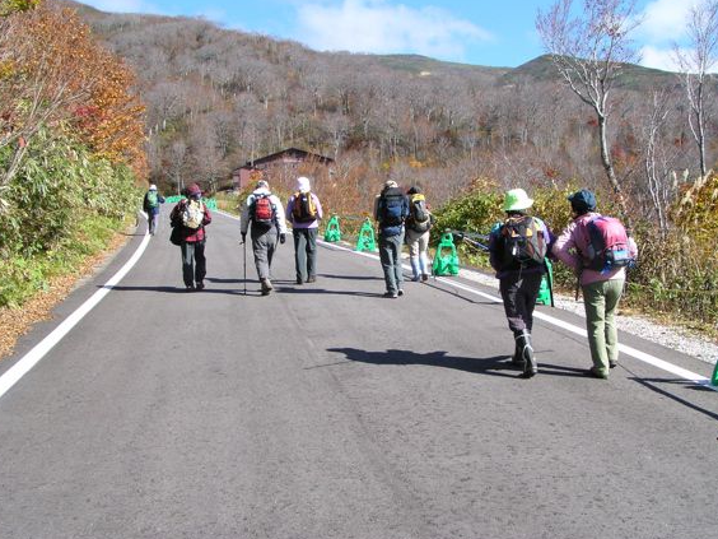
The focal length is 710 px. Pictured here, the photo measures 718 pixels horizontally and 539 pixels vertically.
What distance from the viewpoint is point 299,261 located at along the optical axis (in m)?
12.0

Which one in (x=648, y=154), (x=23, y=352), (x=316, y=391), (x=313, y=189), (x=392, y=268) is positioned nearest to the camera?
(x=316, y=391)

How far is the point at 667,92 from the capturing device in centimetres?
2401

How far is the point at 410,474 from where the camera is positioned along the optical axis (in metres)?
4.04

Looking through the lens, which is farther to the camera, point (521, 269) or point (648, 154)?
point (648, 154)

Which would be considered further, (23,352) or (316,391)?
(23,352)

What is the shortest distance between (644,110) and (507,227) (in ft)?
76.2

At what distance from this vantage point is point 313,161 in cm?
5682

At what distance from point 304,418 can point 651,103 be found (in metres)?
19.7

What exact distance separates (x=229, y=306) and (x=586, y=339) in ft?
15.6

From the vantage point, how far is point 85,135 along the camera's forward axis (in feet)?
71.6

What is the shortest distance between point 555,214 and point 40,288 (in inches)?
429

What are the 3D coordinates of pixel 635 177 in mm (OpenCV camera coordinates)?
(6492, -2150, 16706)

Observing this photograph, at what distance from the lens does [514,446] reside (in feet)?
14.7

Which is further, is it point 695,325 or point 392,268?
point 392,268

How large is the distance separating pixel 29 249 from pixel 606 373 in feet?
34.0

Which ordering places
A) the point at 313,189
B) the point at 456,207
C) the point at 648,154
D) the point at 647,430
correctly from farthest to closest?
the point at 313,189, the point at 456,207, the point at 648,154, the point at 647,430

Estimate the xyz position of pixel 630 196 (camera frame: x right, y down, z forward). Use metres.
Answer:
(5.09, -1.36, 13.33)

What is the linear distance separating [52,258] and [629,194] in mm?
10930

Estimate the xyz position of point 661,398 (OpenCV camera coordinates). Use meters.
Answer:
(2.32, 0.99, 5.46)

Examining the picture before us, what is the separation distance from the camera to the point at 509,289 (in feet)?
20.7

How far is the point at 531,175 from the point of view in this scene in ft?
82.5

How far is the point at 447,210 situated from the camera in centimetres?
2297
